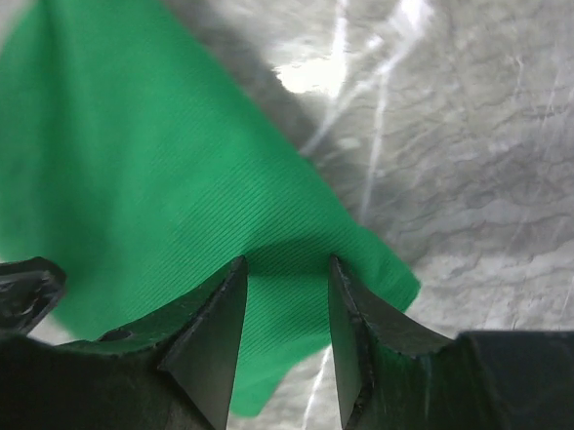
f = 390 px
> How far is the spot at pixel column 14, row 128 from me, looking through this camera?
7.6 in
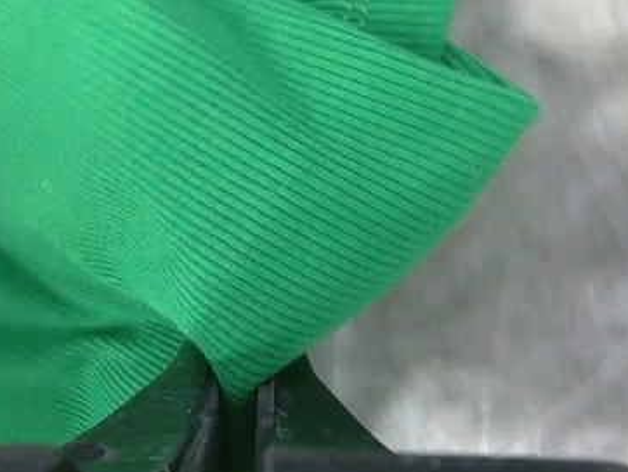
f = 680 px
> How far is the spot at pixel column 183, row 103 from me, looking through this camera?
4.4 in
